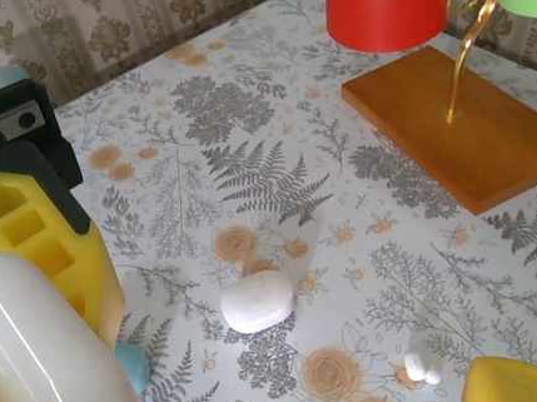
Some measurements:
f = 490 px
To lose sight of the tiny white earbuds at <418, 368> as quickly as possible by panning, which way should the camera go, left or right? Answer: Left
Of the left or right border of the picture, which does the tiny white earbuds at <418, 368> sit nearer to? Answer: Right
